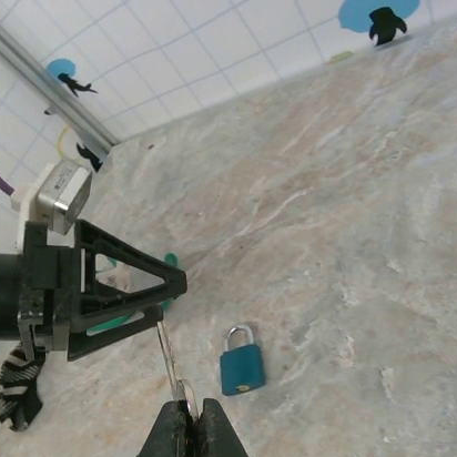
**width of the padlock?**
37 mm

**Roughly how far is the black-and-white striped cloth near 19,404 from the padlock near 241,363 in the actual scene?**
337 mm

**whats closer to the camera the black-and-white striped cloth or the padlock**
The padlock

